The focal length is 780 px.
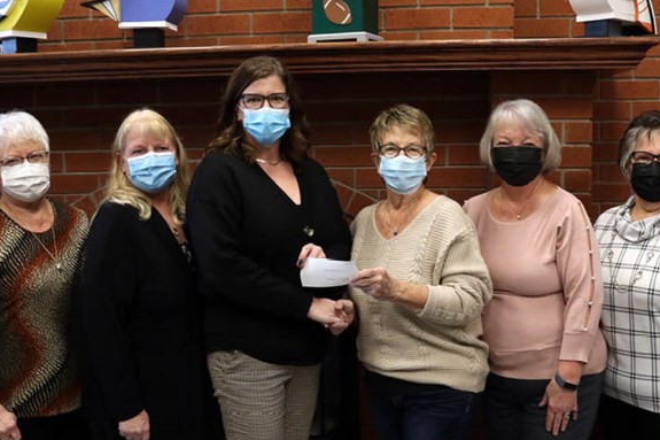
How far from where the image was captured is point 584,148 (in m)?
2.88

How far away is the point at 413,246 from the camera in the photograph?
2132 millimetres

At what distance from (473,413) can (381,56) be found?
51.9 inches

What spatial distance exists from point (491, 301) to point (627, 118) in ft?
4.60

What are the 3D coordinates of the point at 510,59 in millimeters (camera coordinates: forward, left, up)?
(2767, -646, 575)

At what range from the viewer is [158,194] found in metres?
2.26

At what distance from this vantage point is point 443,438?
2113mm

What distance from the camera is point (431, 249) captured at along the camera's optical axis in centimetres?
212

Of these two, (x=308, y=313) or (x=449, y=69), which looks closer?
(x=308, y=313)

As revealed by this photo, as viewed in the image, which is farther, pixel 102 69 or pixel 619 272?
pixel 102 69

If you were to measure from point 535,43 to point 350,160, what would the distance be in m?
0.85

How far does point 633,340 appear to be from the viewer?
2.16 m

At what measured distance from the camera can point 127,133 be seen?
2192mm

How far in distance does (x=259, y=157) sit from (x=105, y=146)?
1.29 metres

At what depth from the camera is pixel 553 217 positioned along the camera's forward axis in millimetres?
2176

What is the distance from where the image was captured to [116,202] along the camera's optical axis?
7.04ft

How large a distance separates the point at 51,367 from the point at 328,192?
92 centimetres

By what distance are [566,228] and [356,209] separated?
1151 mm

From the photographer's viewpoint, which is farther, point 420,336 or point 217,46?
point 217,46

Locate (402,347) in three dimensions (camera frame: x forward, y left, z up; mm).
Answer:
(2134, -201, -353)

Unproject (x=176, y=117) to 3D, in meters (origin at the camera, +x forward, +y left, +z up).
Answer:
(3.22, 0.63, 0.42)
